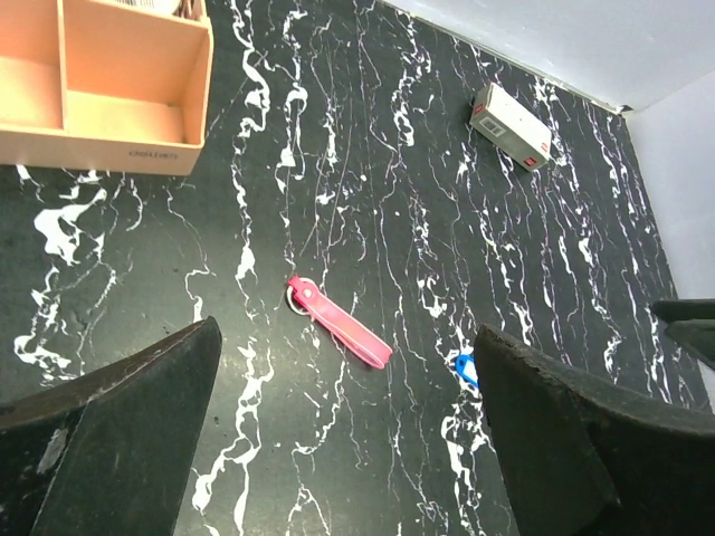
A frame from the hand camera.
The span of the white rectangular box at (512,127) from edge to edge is 6.2 cm.
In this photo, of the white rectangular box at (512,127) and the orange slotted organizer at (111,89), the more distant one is the white rectangular box.
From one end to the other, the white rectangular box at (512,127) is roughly 12.4 cm.
